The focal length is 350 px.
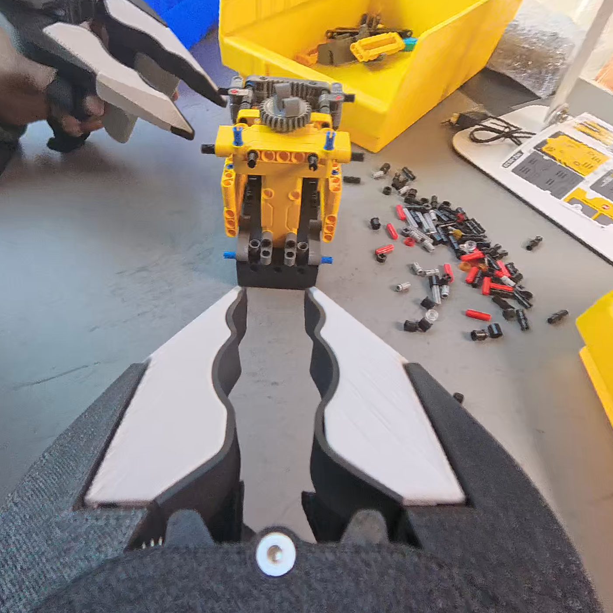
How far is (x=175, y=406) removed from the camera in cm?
7.7

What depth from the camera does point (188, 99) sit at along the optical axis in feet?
1.305

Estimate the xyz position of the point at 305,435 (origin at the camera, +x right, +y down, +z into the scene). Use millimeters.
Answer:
(-1, 75, 201)

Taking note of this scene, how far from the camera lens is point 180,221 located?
290mm

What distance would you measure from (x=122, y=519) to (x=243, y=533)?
0.129m

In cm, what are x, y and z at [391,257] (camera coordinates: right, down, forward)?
(6.6, -3.8, 29.0)

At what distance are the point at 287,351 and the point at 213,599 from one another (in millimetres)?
188

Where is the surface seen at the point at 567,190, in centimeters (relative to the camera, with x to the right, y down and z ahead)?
(23.6, -10.4, 34.9)

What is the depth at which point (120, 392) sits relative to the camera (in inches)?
3.16

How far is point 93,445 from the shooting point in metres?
0.067

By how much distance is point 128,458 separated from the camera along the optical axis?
0.213ft

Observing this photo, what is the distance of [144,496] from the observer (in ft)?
0.193

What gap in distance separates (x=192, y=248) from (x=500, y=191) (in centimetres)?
28.8

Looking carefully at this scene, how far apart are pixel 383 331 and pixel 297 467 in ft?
0.356

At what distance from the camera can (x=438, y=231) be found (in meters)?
0.308

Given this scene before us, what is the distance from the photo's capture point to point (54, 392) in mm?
197

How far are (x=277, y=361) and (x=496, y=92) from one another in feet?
1.498

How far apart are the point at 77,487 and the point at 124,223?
266mm
